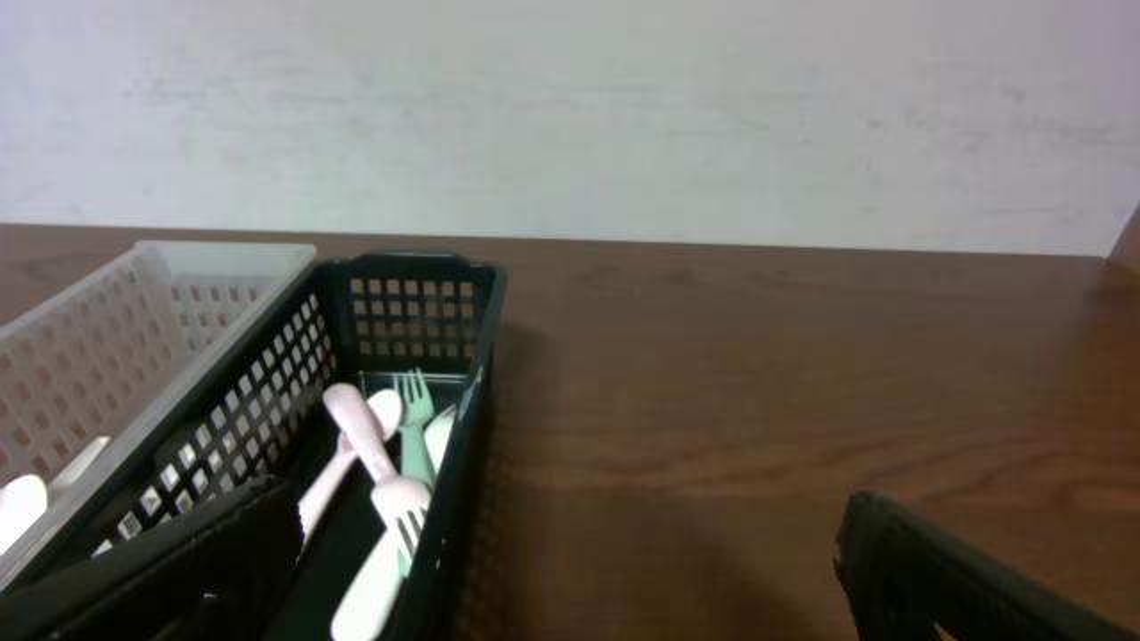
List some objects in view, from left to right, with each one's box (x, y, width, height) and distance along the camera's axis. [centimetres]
1. white plastic basket: [0, 242, 315, 244], 33.8 cm
2. black plastic basket: [11, 253, 495, 386], 39.2 cm
3. green plastic fork: [395, 369, 40, 121], 35.3 cm

